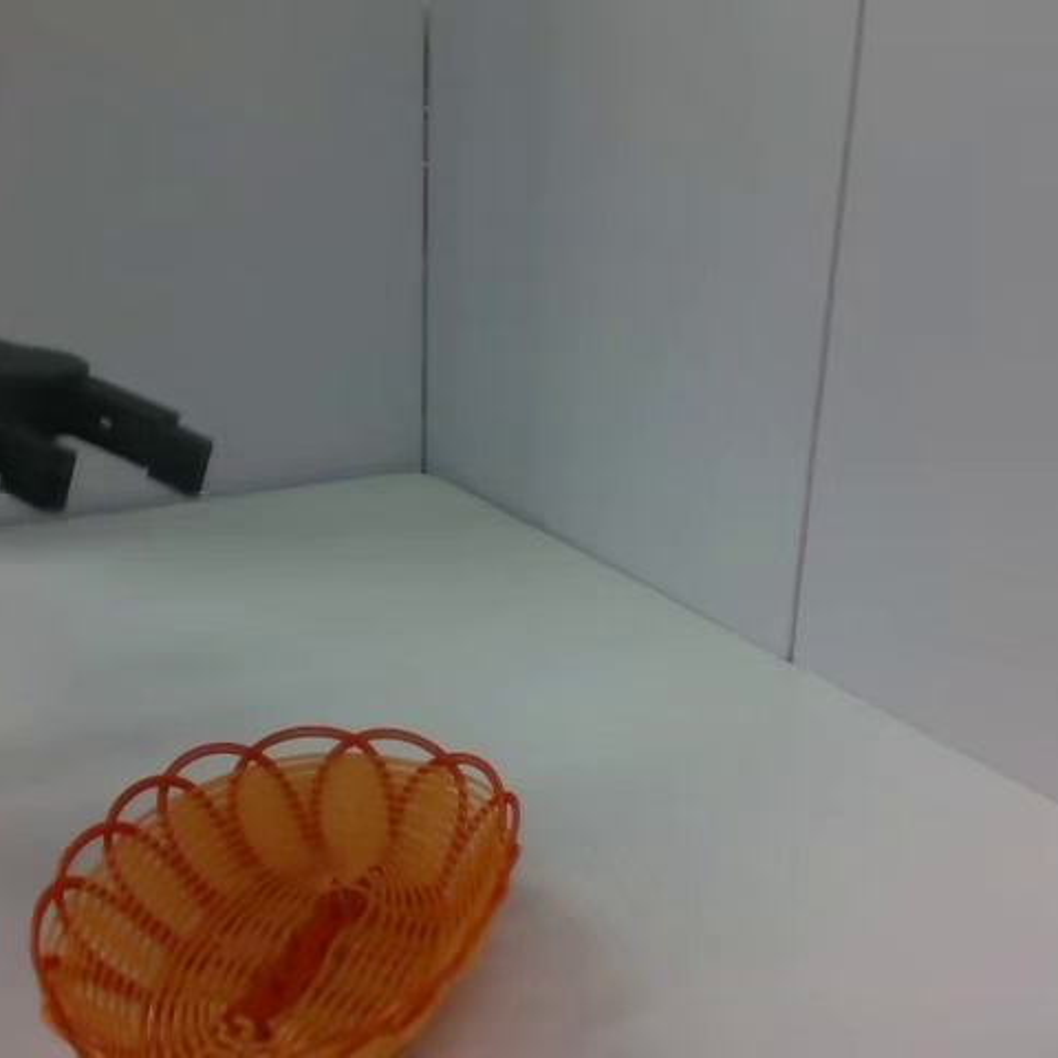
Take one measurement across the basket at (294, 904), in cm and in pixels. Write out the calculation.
True span ≈ 14.0 cm
Opposite edges: (47, 892), (505, 892)
Span in the image = 505 - 47 = 458 px
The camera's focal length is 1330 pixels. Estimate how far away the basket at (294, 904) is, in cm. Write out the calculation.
Depth = focal length × true span / span in the image = 1330 × 14.0 / 458 = 40.7 cm
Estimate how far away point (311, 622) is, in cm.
70.5
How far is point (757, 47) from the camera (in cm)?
60.1
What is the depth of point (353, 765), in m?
0.45
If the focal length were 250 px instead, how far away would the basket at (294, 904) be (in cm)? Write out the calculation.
Depth = focal length × true span / span in the image = 250 × 14.0 / 458 = 7.6 cm
